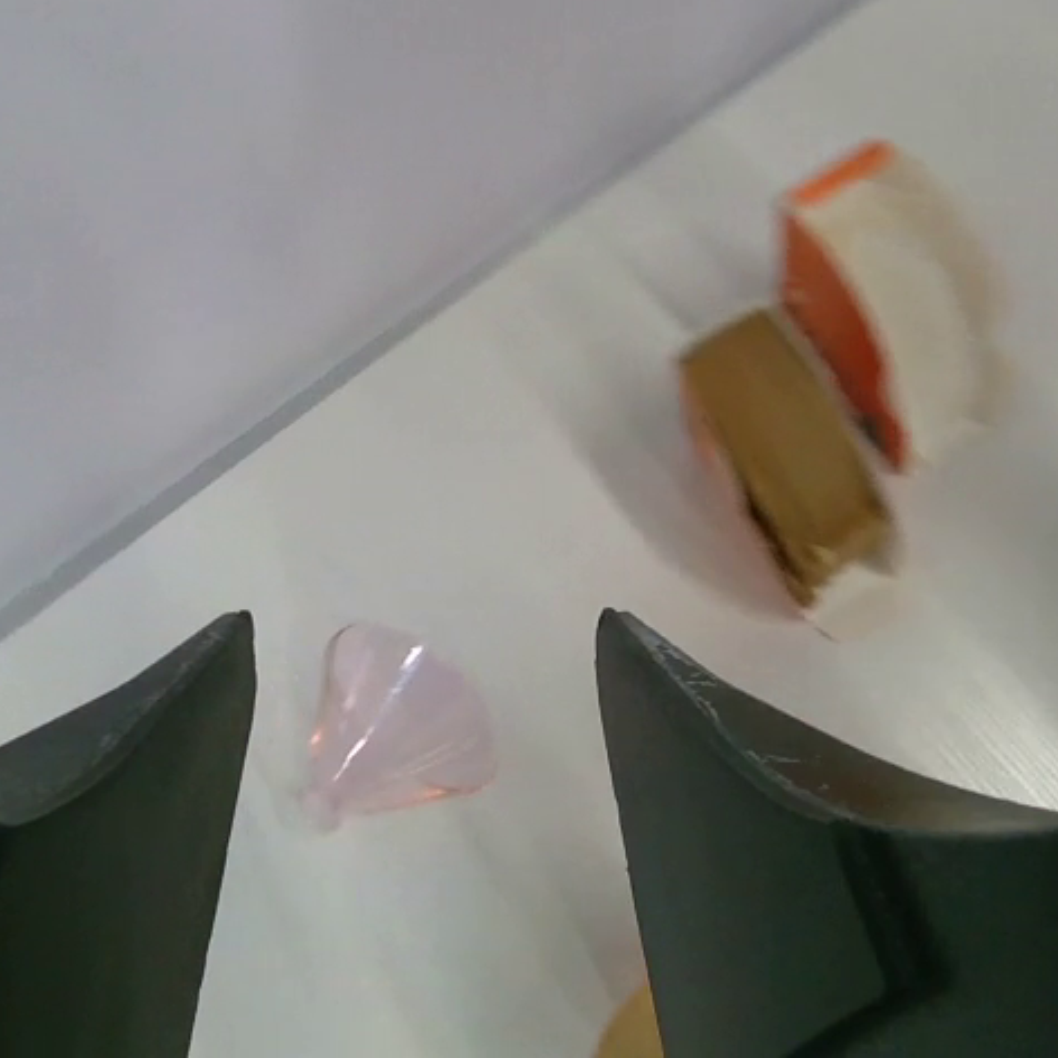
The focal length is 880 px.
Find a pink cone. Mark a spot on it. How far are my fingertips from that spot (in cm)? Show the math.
Where the fingertips would meet: at (425, 631), depth: about 14.9 cm
Pink cone: at (400, 738), depth: about 52.6 cm
Ahead = object depth - fingertip depth = 52.6 - 14.9 = 37.7 cm
Right of the fingertips: about -2.0 cm
Down from the fingertips: about 10.9 cm
Straight-line distance = sqrt(ahead^2 + right^2 + down^2) = sqrt(37.7^2 + (-2.0)^2 + 10.9^2) = 39.3 cm
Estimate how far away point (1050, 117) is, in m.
0.54
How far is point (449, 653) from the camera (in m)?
0.53
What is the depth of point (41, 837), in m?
0.07
